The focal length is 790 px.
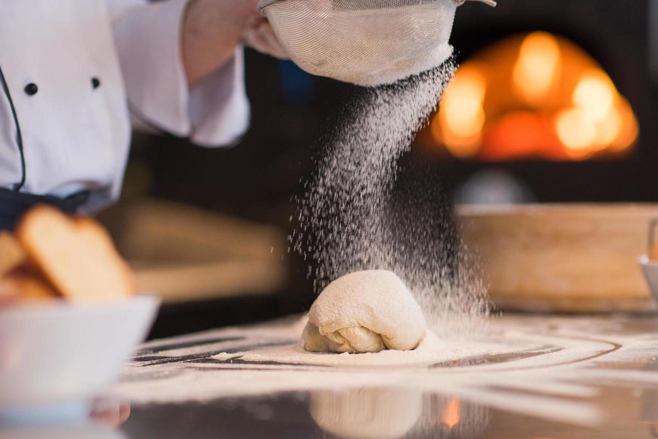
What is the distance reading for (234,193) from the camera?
406cm

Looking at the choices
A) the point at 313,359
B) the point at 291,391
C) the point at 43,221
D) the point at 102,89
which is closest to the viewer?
the point at 43,221

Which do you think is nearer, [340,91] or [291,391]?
[291,391]

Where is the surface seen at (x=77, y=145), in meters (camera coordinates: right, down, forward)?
(-0.38, -0.11, 1.20)

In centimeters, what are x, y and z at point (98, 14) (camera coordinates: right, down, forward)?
(-37, -33, 127)

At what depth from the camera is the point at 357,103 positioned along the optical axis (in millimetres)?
1108

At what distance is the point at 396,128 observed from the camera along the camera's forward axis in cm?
106

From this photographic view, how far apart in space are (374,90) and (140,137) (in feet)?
10.6

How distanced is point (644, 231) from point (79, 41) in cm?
98

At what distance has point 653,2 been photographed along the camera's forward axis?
11.1 ft

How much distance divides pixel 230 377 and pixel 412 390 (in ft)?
0.57

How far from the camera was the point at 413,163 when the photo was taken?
128 inches

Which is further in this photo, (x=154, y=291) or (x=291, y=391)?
(x=154, y=291)

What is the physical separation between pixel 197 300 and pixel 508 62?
2.00 meters

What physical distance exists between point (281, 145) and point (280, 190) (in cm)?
23

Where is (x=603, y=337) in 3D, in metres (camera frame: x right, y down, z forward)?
(0.36, 0.15, 1.02)

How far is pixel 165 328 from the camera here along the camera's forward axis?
259 centimetres

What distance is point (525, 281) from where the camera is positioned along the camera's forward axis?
1.38 metres

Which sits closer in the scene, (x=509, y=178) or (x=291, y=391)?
(x=291, y=391)

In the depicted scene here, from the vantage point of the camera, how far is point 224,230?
395 centimetres

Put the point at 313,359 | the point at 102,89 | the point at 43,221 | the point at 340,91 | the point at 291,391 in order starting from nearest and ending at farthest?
1. the point at 43,221
2. the point at 291,391
3. the point at 313,359
4. the point at 102,89
5. the point at 340,91

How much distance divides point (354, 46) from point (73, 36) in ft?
1.63

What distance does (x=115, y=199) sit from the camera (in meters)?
1.36
